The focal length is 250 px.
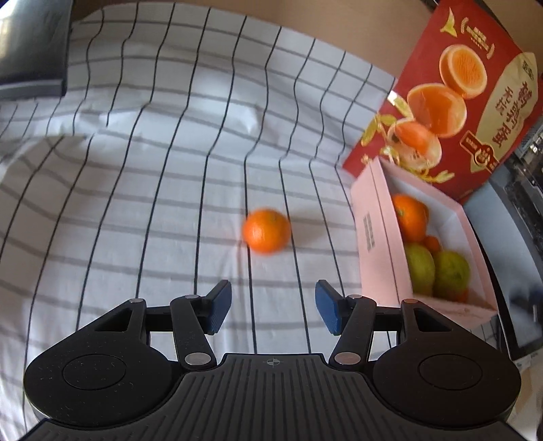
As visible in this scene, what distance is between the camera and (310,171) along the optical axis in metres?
0.340

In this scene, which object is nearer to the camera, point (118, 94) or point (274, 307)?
point (274, 307)

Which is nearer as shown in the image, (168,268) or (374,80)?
(168,268)

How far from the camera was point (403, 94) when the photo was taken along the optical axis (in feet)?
0.875

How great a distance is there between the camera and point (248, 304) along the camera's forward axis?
7.93 inches

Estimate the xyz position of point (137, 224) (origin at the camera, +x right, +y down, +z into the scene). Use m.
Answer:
(-0.121, 0.000, 0.207)

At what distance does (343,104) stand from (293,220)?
0.204m

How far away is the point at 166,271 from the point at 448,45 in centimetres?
39.4

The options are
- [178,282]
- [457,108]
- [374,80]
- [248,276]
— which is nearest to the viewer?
[178,282]

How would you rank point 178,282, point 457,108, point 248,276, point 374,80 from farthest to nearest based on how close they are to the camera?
point 374,80
point 457,108
point 248,276
point 178,282

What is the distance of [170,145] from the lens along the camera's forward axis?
0.252 meters

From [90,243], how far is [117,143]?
11.4 cm

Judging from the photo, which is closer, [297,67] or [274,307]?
[274,307]

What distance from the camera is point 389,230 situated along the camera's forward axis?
0.772ft

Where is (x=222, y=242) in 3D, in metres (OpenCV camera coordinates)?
(-0.045, 0.016, 0.229)

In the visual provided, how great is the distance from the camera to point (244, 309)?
197mm

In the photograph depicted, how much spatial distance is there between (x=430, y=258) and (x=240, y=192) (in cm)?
20.9

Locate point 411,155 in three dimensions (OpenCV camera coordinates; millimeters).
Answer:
(193, -95, 305)

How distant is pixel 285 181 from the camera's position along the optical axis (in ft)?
1.017

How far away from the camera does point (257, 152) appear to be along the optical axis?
0.299 meters

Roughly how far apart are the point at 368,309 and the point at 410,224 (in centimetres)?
19.0

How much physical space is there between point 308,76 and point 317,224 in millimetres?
204

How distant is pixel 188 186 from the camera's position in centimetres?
25.3
